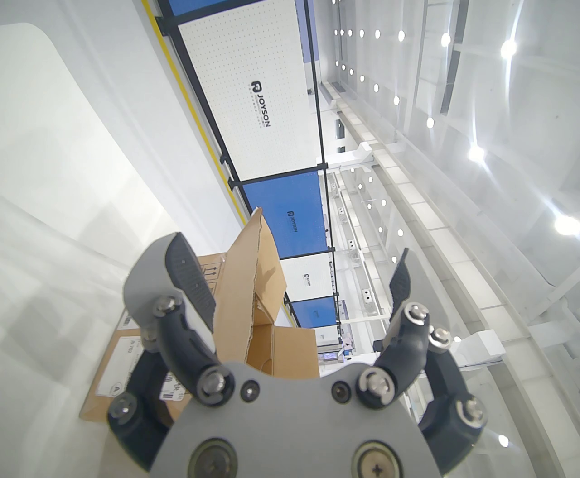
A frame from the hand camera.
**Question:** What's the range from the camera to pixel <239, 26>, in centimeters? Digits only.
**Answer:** 161

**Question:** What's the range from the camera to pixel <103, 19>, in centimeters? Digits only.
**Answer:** 103

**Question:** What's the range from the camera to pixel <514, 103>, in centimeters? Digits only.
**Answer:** 318

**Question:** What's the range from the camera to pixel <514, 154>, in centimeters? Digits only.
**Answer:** 344

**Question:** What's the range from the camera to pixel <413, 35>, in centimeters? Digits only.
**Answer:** 465

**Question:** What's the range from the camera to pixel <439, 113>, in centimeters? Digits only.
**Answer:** 481

